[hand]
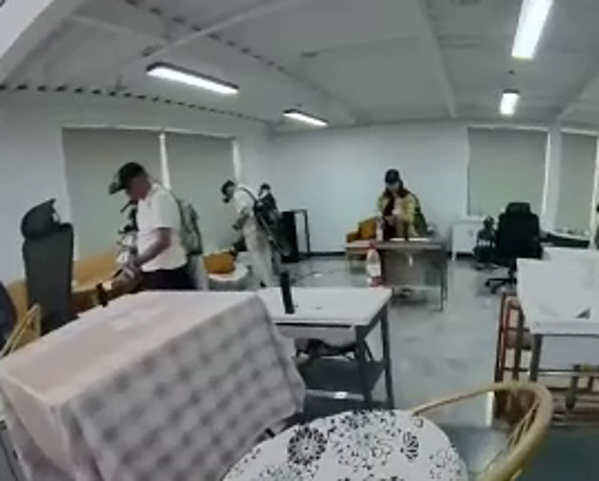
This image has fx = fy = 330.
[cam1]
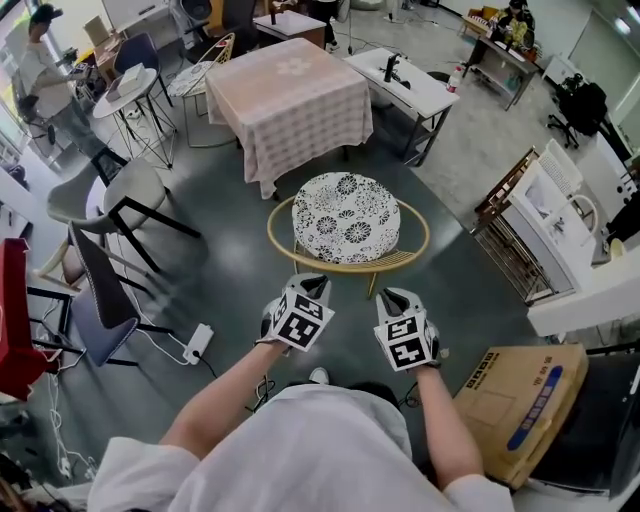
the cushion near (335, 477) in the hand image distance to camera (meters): 0.49
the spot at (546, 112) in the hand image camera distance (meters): 4.84
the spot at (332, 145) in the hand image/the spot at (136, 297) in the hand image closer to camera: spot at (136, 297) in the hand image
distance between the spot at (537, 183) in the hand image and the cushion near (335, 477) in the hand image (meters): 6.17
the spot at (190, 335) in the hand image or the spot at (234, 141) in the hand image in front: spot at (190, 335) in the hand image
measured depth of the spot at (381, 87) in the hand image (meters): 5.04
